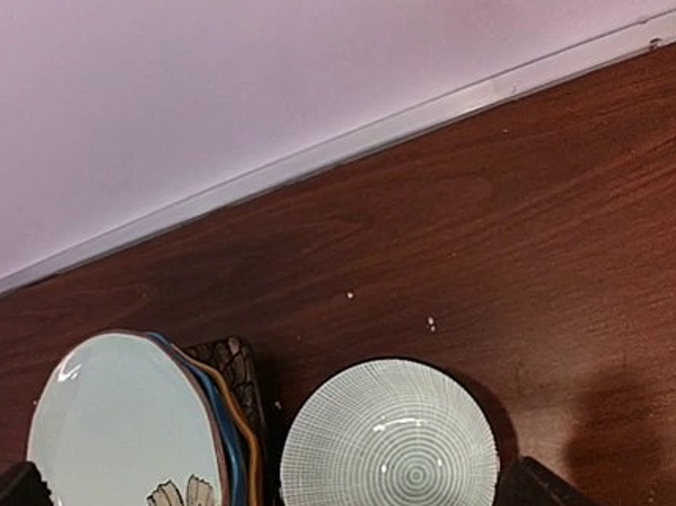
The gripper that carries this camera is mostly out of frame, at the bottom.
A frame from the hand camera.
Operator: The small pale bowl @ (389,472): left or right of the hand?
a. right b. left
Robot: a.
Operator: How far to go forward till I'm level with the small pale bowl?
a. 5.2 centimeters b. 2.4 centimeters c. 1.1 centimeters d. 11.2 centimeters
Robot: d.
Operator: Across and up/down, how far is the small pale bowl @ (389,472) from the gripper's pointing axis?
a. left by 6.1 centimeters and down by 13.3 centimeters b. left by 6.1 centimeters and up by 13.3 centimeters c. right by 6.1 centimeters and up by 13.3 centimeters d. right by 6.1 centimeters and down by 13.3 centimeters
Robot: d.
